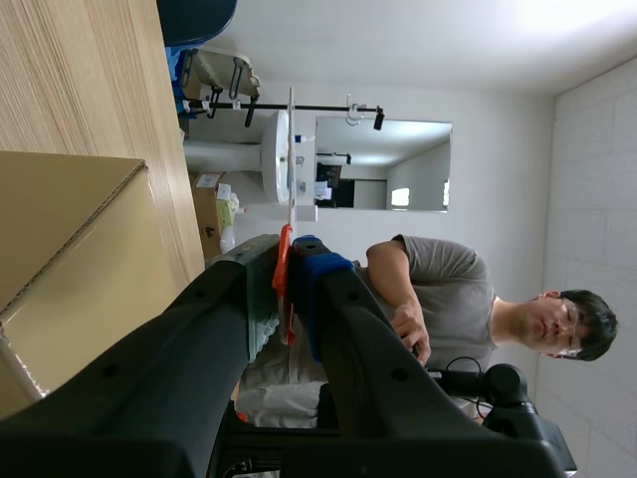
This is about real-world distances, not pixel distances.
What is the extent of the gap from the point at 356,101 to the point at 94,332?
2446mm

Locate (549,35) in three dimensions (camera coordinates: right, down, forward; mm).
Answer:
(998, -891, 1699)

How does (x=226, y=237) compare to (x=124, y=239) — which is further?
(x=226, y=237)

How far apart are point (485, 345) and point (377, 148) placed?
1840mm

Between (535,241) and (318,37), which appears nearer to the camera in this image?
(318,37)

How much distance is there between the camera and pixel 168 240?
46.9 cm

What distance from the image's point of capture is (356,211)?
2500 mm

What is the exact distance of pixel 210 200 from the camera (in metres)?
2.096

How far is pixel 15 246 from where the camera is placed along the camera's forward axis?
12.1 cm

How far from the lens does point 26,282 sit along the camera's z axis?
0.111 meters

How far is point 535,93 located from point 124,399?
2797mm

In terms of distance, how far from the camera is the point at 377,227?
2504 millimetres

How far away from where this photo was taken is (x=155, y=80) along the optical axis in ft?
1.408

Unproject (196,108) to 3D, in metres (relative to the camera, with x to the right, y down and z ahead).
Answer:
(-0.598, -0.602, 1.814)

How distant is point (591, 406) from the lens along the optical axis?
80.98 inches

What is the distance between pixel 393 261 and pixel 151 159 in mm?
634

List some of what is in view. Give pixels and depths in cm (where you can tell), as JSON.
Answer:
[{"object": "person", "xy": [438, 300], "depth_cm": 99.2}, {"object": "paddle", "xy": [292, 149]}, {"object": "box", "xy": [71, 250], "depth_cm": 12.7}]

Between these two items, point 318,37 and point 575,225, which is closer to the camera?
point 318,37
